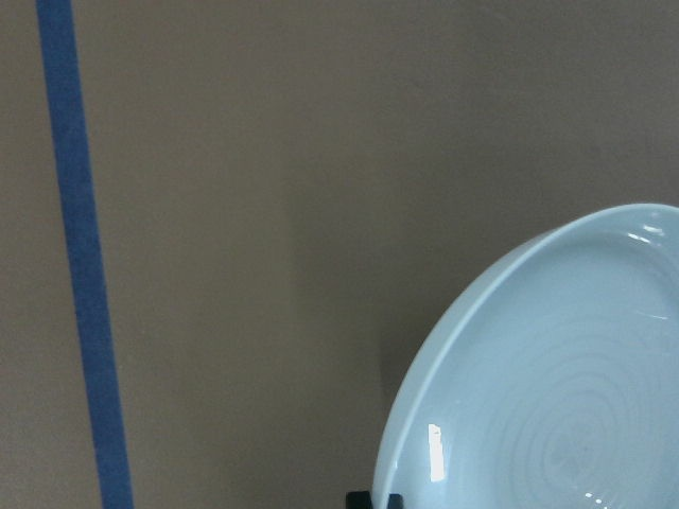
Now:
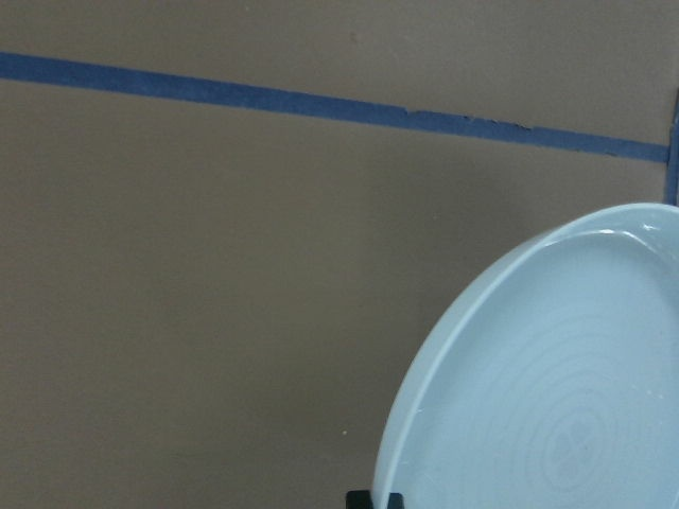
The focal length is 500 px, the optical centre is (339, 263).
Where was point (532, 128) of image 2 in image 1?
out of view
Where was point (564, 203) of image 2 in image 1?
out of view
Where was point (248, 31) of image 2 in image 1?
out of view
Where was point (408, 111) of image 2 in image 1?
out of view
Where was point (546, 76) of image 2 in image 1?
out of view
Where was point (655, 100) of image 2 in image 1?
out of view
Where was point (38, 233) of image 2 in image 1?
[325, 105]
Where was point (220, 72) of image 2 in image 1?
out of view
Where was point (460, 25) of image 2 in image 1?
out of view
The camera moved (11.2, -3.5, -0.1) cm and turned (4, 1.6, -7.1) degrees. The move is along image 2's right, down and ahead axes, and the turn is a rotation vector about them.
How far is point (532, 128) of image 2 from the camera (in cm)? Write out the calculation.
In image 1: out of view, so can't triangulate
Depth by eye ≈ 25.4 cm
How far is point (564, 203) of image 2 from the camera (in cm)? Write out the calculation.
In image 1: out of view, so can't triangulate
Depth by eye ≈ 26.3 cm
